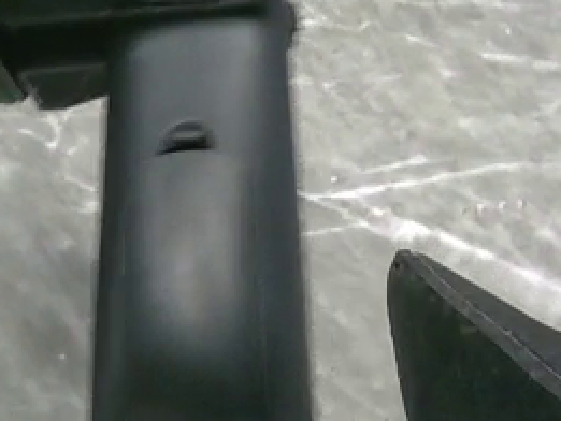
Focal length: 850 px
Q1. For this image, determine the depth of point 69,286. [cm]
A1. ~40.8 centimetres

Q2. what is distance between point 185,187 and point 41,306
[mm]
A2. ~249 millimetres

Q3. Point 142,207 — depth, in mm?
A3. ~178 millimetres

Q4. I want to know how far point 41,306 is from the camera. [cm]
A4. ~40.2 centimetres

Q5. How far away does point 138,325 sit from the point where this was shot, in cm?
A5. ~16.7 centimetres

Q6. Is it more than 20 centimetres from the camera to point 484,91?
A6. yep

